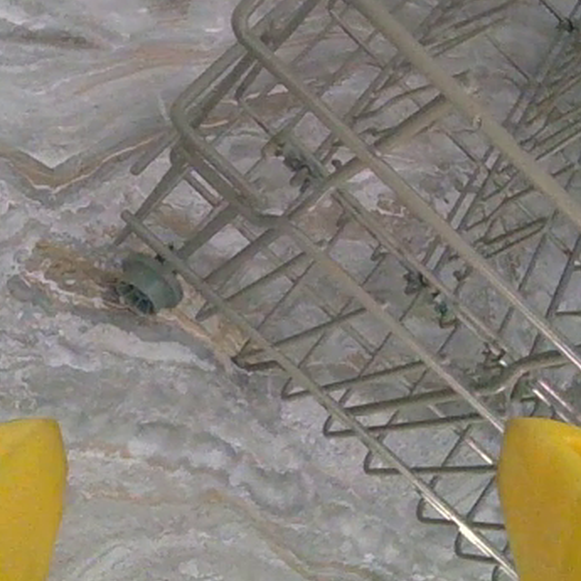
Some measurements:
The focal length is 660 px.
**Depth to the small grey wheel near (150, 290), please. I need it in metres.**
0.327 meters

**Depth to the dish rack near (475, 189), please. I need it in metres.**
0.496 meters

**Estimate the left/right move needed to align the gripper with the dish rack. I need it in metres.**
right: 0.147 meters

